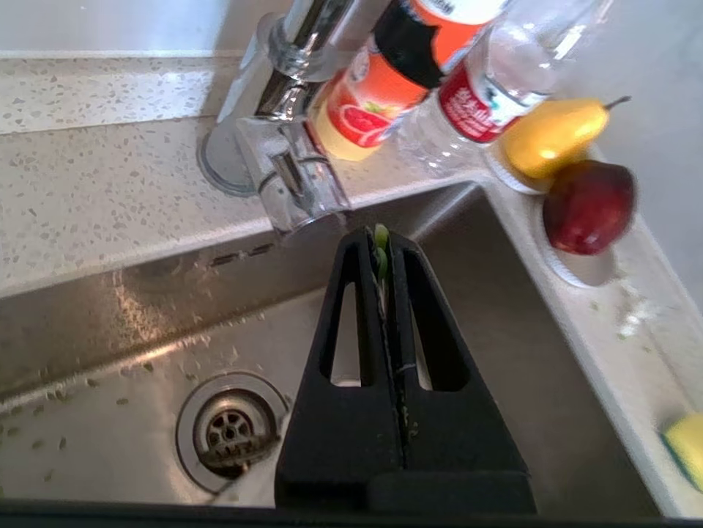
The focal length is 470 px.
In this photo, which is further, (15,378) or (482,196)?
(482,196)

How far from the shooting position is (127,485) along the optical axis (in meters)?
0.395

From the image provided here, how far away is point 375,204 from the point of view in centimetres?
37.9

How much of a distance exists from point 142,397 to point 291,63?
13.06 inches

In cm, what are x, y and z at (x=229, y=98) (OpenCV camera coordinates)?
(-6.9, -9.3, 26.3)

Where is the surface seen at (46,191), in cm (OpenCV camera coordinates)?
(-16.5, -3.9, 24.7)

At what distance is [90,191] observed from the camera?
0.259m

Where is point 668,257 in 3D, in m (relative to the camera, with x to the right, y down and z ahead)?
(0.312, -0.007, 0.474)

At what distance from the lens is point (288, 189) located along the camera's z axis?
9.88 inches

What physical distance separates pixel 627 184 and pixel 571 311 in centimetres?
12.0

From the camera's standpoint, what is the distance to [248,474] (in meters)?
0.449

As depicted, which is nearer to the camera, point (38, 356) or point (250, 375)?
point (38, 356)

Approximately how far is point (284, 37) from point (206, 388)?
0.341 meters

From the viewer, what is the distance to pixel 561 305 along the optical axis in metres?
0.432

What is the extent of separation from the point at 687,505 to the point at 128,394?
0.485 metres

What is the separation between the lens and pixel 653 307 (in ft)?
1.560

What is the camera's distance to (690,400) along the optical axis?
462 mm

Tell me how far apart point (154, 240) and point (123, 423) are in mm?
225

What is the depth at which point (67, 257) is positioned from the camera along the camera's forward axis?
0.788ft

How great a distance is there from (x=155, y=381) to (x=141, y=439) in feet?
0.167

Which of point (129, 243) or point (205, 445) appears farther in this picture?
point (205, 445)
